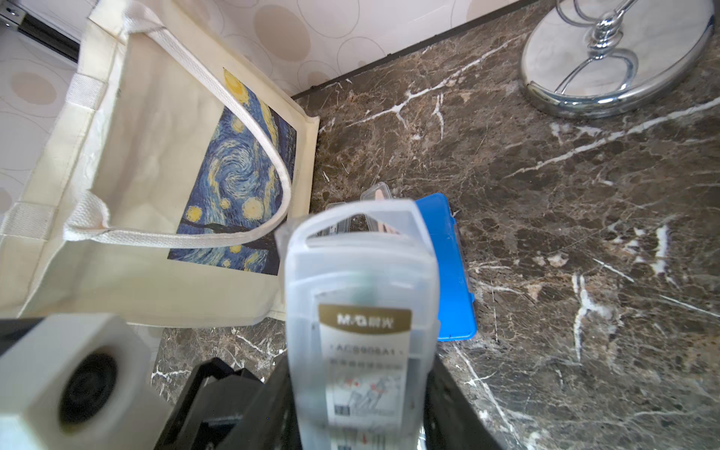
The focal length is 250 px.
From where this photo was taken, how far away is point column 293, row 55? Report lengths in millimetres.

Around 507 millimetres.

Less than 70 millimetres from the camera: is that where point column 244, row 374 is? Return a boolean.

false

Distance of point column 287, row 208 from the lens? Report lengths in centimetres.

About 30.4 centimetres.

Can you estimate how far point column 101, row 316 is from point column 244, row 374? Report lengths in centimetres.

Around 7.2 centimetres, point to point.

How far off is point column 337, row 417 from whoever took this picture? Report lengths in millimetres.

Maybe 79 millimetres.

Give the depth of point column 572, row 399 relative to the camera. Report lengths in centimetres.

It's about 21.8 centimetres away.

